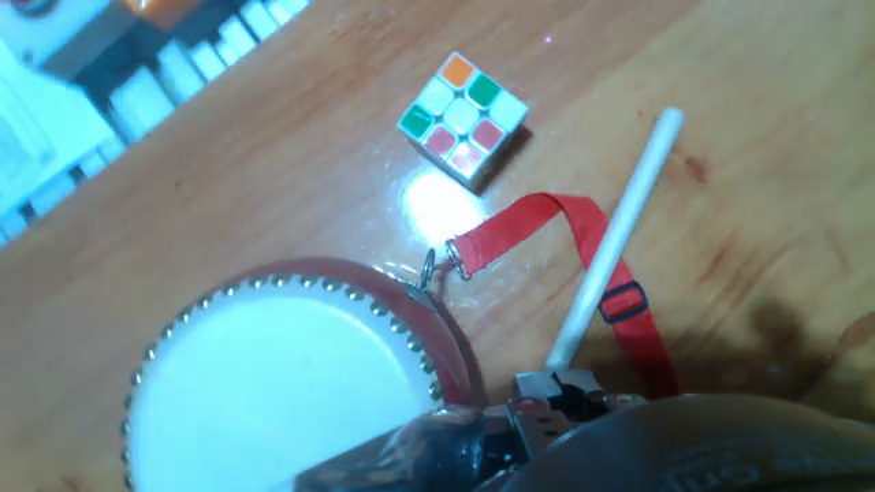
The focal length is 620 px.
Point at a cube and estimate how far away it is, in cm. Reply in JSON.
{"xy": [460, 123], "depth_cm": 35.5}
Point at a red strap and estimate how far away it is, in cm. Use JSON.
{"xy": [481, 245], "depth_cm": 40.6}
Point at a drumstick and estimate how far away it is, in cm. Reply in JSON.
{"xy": [670, 123], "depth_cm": 38.9}
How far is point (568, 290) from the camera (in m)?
0.40
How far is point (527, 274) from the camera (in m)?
0.41
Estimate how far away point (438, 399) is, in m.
0.30
